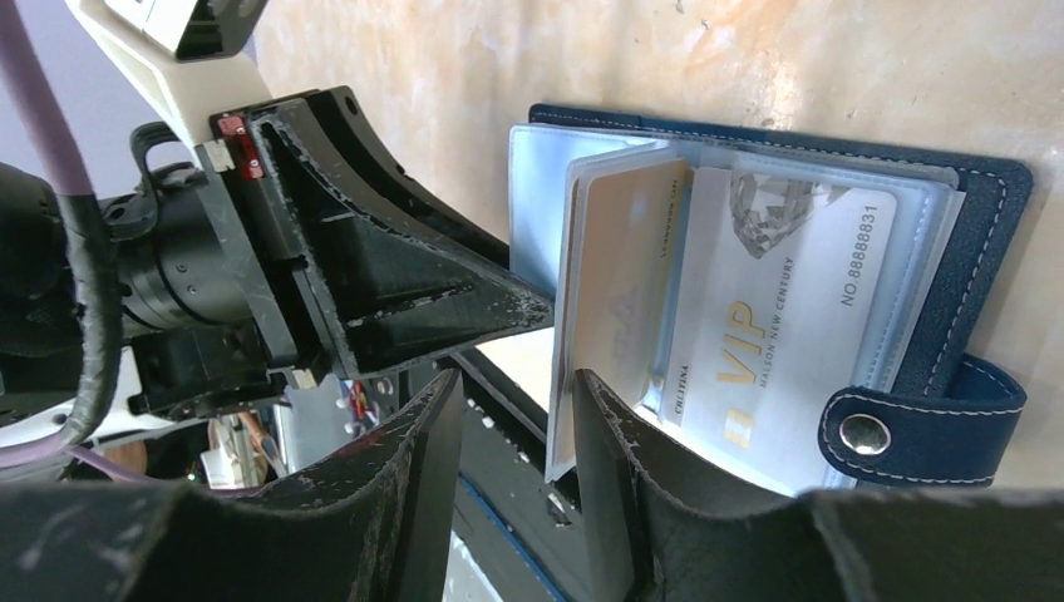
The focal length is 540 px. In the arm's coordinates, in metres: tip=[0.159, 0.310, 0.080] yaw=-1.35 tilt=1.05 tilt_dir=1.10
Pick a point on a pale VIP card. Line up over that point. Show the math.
Pale VIP card: at (788, 237)
Where the gripper would land: (618, 349)
Offset right in the picture ≈ 0.040 m
Offset up in the picture ≈ 0.039 m
Picture right, in the arm's axes = (cos(yaw), sin(yaw)) = (cos(-1.35), sin(-1.35)) = (0.219, -0.976)
Picture up, in the arm's axes = (-sin(yaw), cos(yaw)) = (0.976, 0.219)
Move = offset right × picture right + offset up × picture up = 0.040 × (0.219, -0.976) + 0.039 × (0.976, 0.219) = (0.047, -0.030) m
Goal = tip + move = (0.159, 0.310) + (0.047, -0.030) = (0.206, 0.280) m
Length of the move = √(0.047² + (-0.030)²) = 0.056 m
Already lined up (within 0.02 m)? 0.056 ≥ 0.02, so no
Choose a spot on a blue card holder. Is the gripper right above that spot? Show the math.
Blue card holder: at (925, 433)
Where the gripper would land: (618, 349)
Offset right in the picture ≈ 0.081 m
Offset up in the picture ≈ 0.005 m (measured parallel to the ground, though from here the point appears below the landing spot)
Picture right, in the arm's axes = (cos(yaw), sin(yaw)) = (cos(-1.35), sin(-1.35)) = (0.219, -0.976)
Picture up, in the arm's axes = (-sin(yaw), cos(yaw)) = (0.976, 0.219)
Move = offset right × picture right + offset up × picture up = 0.081 × (0.219, -0.976) + 0.005 × (0.976, 0.219) = (0.023, -0.078) m
Goal = tip + move = (0.159, 0.310) + (0.023, -0.078) = (0.182, 0.232) m
Length of the move = √(0.023² + (-0.078)²) = 0.081 m
Lined up (within 0.02 m)? 0.081 ≥ 0.02, so no
